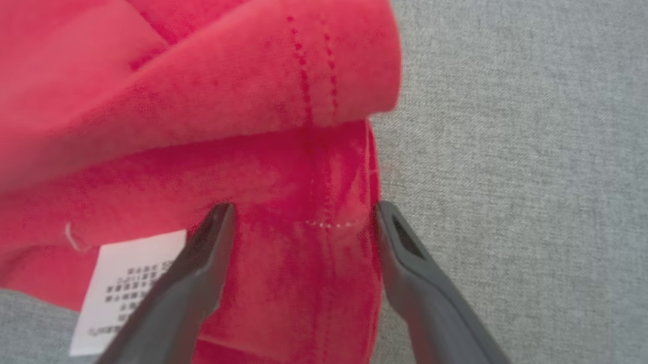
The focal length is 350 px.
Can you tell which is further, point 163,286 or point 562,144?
point 562,144

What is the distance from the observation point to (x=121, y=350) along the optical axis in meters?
0.059

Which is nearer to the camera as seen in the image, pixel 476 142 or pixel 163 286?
pixel 163 286

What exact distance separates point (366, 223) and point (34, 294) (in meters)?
0.115

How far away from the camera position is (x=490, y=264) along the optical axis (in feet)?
0.385

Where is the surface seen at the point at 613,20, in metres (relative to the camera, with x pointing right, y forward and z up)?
(0.126, 0.152, 0.071)

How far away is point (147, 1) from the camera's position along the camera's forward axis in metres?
0.107

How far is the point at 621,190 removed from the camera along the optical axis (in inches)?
4.91

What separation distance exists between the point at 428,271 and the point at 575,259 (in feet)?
0.240

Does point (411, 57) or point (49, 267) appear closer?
point (49, 267)

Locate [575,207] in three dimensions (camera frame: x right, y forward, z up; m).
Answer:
(0.090, 0.123, -0.009)

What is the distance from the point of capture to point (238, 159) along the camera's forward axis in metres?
0.101

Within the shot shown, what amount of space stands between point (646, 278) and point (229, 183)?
14.4cm

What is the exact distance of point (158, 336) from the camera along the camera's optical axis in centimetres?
6.4

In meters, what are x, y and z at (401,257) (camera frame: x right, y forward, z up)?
(0.019, 0.085, -0.019)

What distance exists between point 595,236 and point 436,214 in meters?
0.056

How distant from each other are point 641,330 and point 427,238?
0.077 metres

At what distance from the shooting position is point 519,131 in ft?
0.432

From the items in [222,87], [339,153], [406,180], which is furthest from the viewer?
[406,180]

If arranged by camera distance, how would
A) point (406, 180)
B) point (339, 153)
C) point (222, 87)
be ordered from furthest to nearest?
point (406, 180)
point (339, 153)
point (222, 87)

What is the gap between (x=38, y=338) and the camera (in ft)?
0.368

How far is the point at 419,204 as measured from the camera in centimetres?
12.3

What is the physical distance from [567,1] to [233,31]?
0.160 meters
